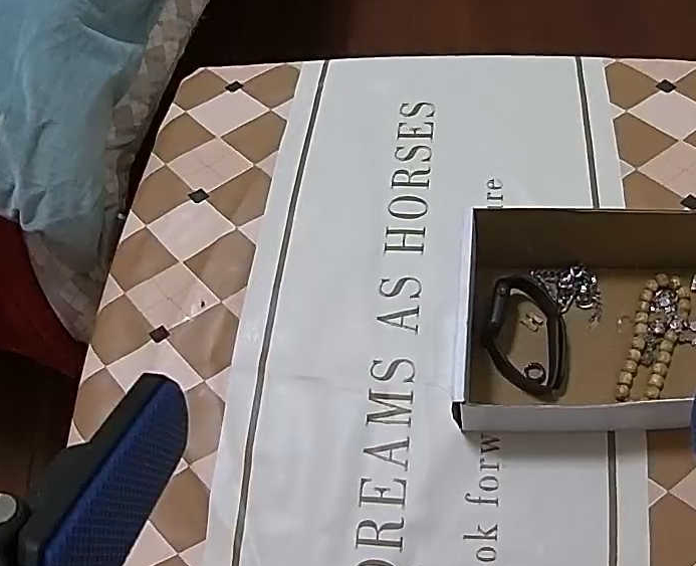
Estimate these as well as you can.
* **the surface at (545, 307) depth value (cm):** 38.2
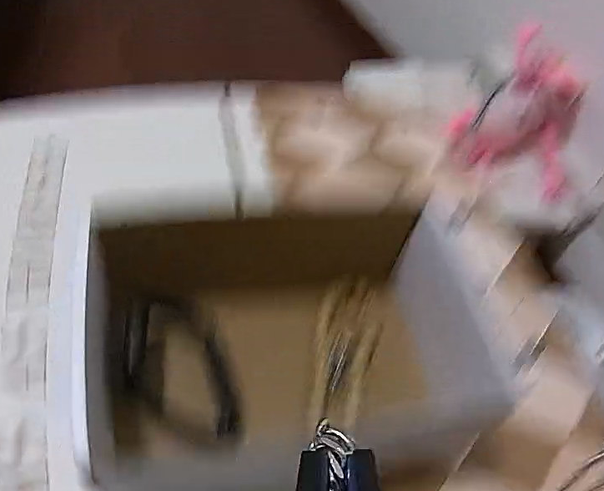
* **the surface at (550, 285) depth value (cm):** 94.0
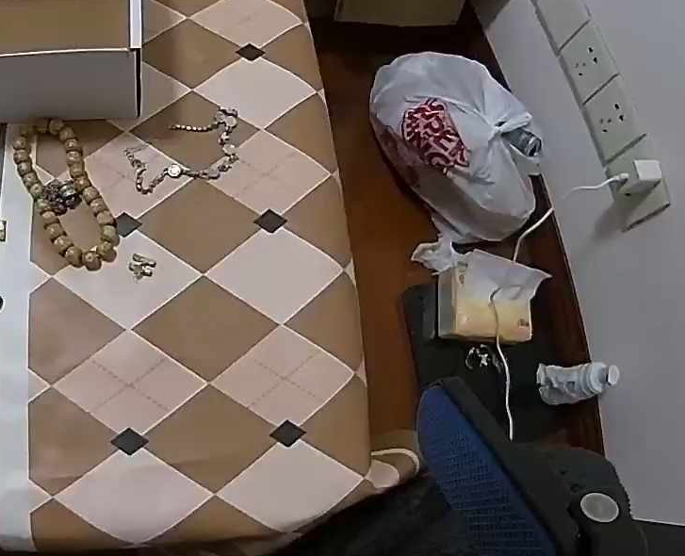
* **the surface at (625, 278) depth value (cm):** 75.1
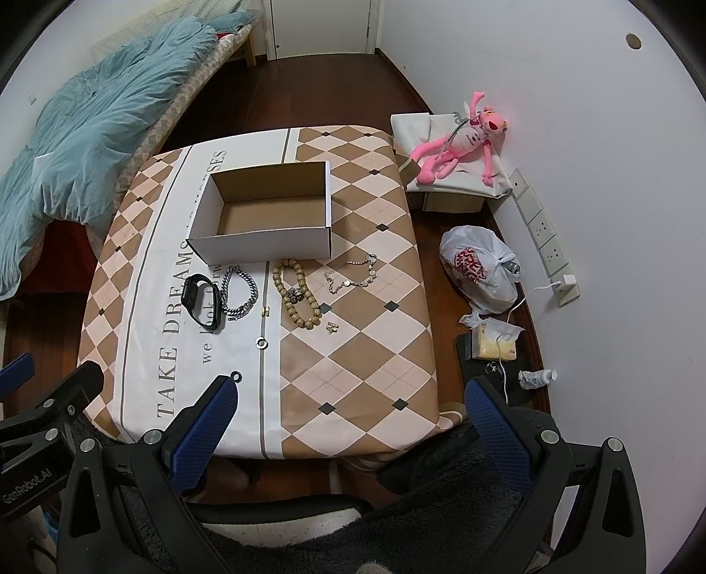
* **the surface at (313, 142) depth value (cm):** 45.4
